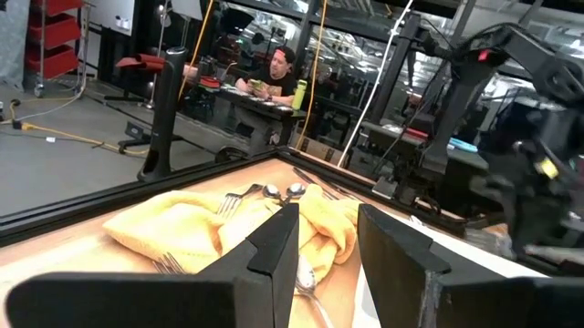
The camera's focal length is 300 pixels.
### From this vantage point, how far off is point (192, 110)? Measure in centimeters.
488 centimetres

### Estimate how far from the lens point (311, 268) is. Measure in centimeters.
39 centimetres

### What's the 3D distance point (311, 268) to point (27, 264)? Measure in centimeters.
31 centimetres

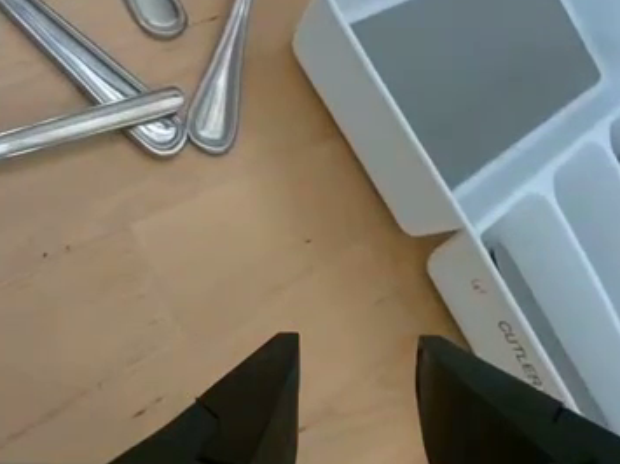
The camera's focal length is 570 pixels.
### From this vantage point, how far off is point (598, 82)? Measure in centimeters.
38 centimetres

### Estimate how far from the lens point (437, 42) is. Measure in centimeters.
31 centimetres

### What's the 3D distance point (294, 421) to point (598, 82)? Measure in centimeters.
36 centimetres

